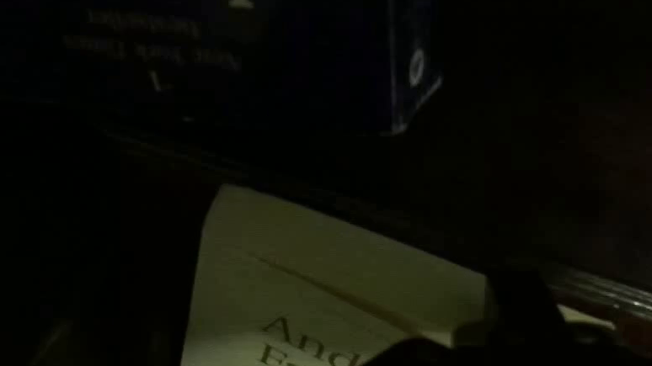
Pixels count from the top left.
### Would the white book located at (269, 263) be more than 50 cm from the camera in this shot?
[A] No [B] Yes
A

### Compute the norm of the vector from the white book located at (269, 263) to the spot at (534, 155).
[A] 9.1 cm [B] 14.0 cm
A

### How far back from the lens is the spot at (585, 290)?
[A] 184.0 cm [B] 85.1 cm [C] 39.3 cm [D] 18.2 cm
D

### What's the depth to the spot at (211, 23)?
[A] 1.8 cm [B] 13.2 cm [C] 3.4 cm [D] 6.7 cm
B

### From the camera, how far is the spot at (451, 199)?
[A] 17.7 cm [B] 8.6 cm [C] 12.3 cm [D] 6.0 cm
A

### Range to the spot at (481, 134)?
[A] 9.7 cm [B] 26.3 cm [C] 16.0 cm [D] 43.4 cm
C

